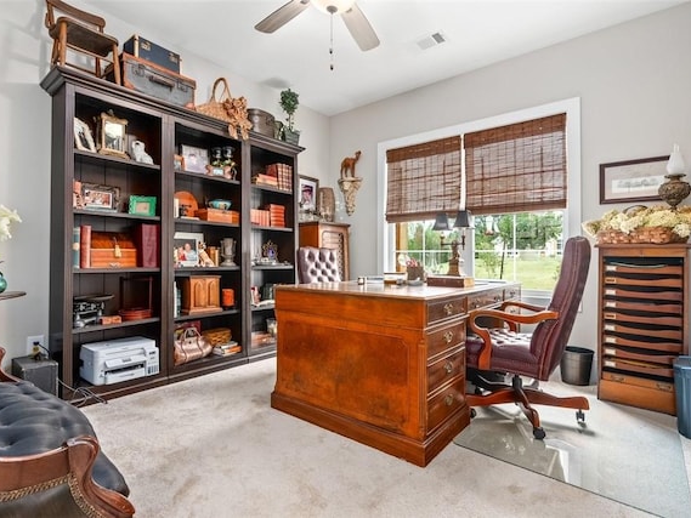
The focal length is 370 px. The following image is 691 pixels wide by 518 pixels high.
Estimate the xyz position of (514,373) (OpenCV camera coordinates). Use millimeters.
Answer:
(1004, 677, 2171)

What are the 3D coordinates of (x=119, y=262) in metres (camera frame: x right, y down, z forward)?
(-1.78, 0.03, 3.01)

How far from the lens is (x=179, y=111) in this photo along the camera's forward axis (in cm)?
322

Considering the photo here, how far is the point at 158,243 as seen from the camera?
315cm

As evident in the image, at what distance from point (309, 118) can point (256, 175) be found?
140cm

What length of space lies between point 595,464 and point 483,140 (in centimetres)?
311

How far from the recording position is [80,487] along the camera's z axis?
106cm

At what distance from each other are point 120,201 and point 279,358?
199cm

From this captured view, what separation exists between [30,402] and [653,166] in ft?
14.0

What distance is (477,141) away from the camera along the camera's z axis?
3.96 metres

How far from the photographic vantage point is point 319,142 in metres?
5.26

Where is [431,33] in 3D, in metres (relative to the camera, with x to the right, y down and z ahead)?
(0.78, -2.04, 3.33)

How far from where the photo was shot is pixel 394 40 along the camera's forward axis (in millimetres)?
3460

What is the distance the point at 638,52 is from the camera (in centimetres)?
305

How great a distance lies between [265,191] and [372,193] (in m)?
1.41

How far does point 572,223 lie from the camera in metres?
3.39

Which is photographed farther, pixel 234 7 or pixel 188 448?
pixel 234 7

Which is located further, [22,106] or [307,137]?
[307,137]

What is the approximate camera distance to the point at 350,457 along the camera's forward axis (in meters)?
1.93

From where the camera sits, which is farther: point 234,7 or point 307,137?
point 307,137

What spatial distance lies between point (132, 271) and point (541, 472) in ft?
9.97

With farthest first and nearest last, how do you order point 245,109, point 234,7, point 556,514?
point 245,109, point 234,7, point 556,514

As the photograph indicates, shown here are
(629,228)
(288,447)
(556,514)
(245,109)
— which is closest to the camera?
(556,514)
